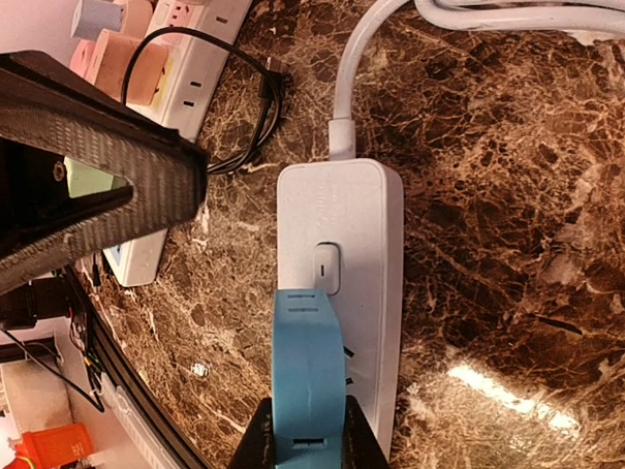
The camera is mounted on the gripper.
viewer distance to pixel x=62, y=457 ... 0.484 m.
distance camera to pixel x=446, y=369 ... 0.127 m.
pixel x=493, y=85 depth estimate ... 0.110 m.
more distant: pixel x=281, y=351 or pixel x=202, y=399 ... Pixel x=202, y=399.
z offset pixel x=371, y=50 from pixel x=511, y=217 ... 0.029 m.
